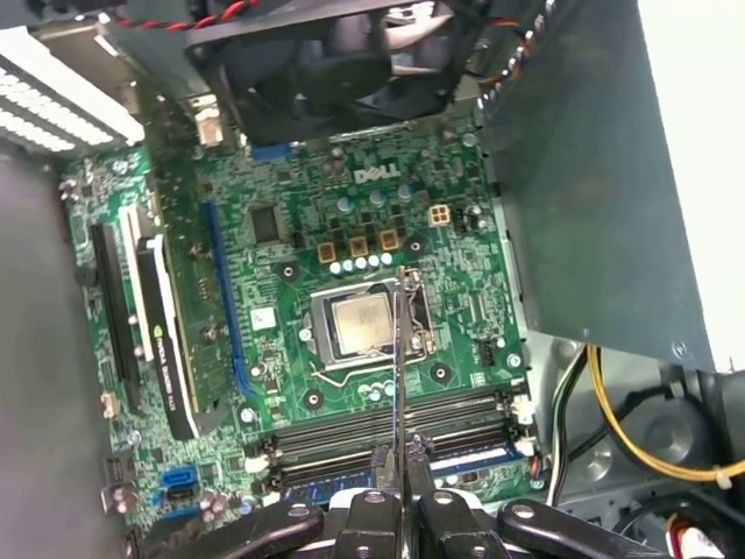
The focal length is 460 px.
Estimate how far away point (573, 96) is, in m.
0.17
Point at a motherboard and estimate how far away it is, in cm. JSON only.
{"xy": [239, 264], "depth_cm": 26.8}
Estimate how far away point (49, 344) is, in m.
0.24
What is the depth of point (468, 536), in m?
0.09
